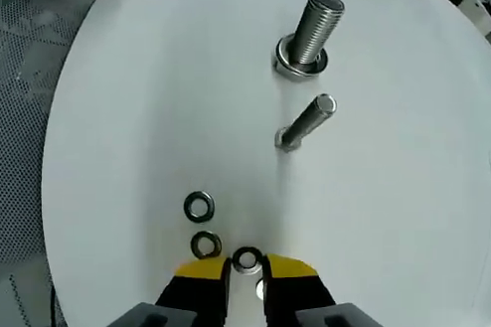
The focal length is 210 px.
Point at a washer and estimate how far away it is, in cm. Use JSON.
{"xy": [198, 195], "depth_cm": 12.6}
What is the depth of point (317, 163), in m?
0.130
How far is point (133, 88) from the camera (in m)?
0.136
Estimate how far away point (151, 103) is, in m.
0.134
